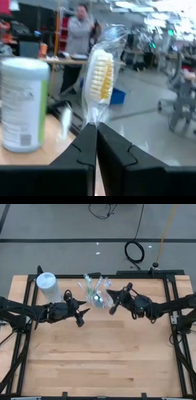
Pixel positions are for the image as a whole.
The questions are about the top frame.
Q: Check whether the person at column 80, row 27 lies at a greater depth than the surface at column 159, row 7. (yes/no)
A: No.
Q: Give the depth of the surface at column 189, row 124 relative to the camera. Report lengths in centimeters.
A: In camera coordinates, the surface at column 189, row 124 has a depth of 295.3 cm.
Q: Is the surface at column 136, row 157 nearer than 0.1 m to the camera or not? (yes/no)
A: Yes.
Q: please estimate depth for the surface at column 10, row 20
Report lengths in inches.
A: Seen from the camera, the surface at column 10, row 20 lies at a depth of 74.5 in.
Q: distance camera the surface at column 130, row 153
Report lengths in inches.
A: The camera sees the surface at column 130, row 153 at a depth of 2.7 in.
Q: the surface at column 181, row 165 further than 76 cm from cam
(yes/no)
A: Yes.
